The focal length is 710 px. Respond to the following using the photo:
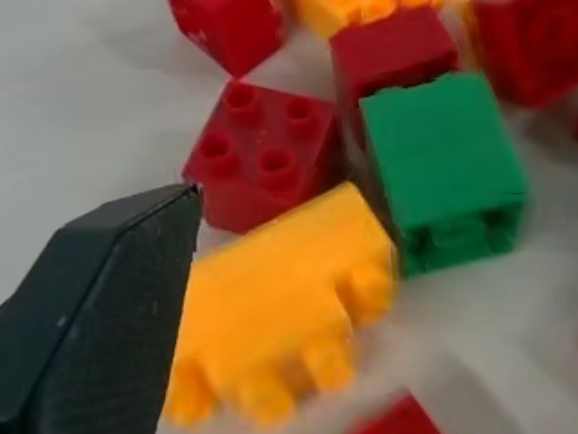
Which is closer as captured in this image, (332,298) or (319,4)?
(332,298)

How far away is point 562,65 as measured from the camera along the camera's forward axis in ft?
0.619

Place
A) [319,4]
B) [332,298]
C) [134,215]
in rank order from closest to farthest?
[134,215] → [332,298] → [319,4]

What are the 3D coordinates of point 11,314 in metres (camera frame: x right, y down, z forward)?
(-0.025, 0.009, 0.069)

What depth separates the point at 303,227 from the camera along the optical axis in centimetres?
16.5

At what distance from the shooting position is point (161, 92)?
0.225 m

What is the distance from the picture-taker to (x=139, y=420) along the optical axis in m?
0.082

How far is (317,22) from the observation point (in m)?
0.222

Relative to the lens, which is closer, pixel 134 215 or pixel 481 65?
pixel 134 215

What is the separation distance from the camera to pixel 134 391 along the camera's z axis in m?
0.080

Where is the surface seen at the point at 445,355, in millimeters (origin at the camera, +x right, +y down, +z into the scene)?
(37, 33, 166)

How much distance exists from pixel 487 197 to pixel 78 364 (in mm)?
113

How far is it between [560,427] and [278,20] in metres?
0.144

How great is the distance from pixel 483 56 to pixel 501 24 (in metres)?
0.018

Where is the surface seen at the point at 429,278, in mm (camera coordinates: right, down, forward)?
(35, 15, 177)

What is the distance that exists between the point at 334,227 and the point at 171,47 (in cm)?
10.3

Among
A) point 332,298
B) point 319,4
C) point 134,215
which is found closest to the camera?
point 134,215

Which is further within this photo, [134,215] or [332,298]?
[332,298]

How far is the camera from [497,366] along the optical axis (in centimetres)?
16.2

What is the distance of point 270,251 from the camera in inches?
6.45

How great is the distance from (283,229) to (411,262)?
0.108ft

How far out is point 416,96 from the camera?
0.178 m

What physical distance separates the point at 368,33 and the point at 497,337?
0.089 meters
